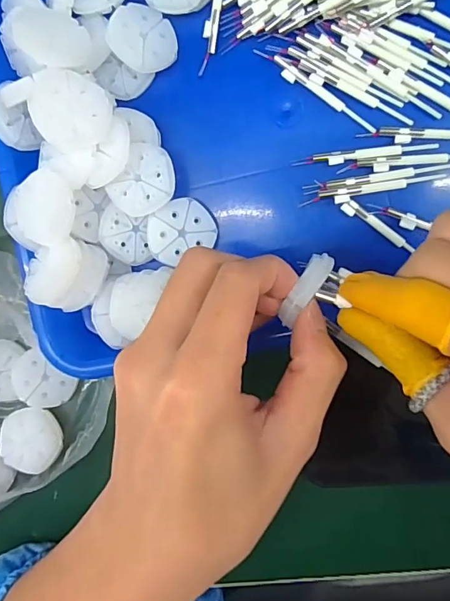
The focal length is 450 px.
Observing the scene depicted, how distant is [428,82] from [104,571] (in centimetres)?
28.1

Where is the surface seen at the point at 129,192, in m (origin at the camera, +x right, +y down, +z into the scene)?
(-0.051, -0.058, 0.237)

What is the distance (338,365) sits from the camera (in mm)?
184

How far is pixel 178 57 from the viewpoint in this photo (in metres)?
0.245

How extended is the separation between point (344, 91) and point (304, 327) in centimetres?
13.6

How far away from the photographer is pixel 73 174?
0.227m

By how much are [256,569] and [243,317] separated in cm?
18.9

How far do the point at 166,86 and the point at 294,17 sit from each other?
0.264 feet

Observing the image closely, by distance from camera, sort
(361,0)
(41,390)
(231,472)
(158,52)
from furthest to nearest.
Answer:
1. (41,390)
2. (158,52)
3. (361,0)
4. (231,472)

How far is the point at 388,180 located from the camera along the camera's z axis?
238 mm

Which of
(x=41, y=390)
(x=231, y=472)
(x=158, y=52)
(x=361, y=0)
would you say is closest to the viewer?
(x=231, y=472)

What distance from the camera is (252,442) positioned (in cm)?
17.2

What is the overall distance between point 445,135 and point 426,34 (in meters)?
0.054

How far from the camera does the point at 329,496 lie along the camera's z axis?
0.954 ft

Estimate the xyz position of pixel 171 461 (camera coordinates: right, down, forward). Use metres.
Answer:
(-0.018, 0.055, 0.163)

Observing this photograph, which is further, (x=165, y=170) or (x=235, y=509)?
(x=165, y=170)

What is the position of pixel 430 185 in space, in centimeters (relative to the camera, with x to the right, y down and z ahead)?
(11.2, -6.3, 23.7)

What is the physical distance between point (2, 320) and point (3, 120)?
124mm

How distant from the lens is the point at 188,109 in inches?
9.91

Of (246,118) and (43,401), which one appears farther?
(43,401)

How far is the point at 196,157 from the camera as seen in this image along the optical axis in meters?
0.255

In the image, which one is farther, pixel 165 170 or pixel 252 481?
pixel 165 170

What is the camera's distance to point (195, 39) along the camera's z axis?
0.793 ft
